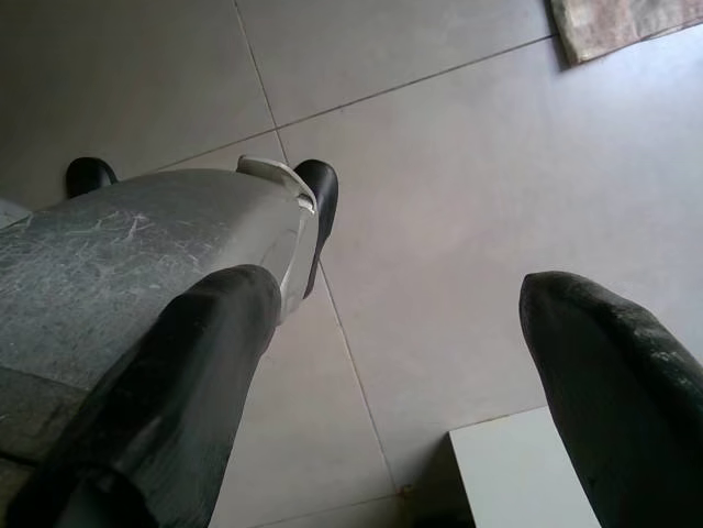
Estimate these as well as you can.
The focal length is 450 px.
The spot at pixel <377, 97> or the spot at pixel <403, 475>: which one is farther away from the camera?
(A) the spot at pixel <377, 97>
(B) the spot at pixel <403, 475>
(B) the spot at pixel <403, 475>
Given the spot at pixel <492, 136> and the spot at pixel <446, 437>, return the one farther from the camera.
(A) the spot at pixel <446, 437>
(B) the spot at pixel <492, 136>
(A) the spot at pixel <446, 437>
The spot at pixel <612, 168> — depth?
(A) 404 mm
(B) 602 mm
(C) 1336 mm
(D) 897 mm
(B) 602 mm
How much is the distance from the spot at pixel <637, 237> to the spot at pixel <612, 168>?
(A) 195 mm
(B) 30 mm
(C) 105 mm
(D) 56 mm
(C) 105 mm
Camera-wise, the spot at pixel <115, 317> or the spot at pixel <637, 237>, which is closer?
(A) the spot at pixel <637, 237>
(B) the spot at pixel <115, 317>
(B) the spot at pixel <115, 317>
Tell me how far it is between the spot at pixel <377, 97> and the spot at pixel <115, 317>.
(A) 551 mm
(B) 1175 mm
(A) 551 mm
